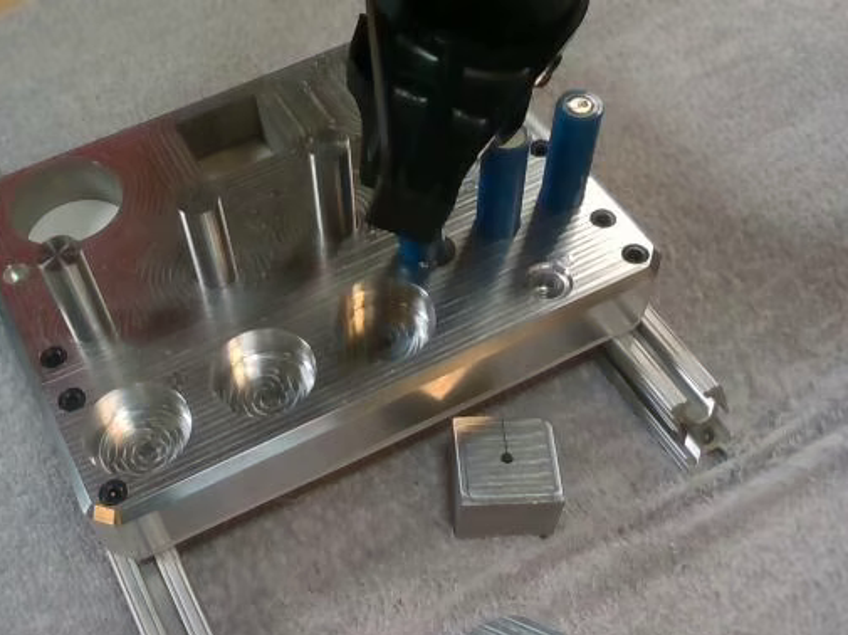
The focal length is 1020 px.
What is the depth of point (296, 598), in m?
0.404
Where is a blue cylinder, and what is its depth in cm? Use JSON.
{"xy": [576, 118], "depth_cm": 38.6}
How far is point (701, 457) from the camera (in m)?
0.420
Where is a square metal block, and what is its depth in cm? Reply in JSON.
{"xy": [506, 491], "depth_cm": 39.0}
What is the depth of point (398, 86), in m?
0.277
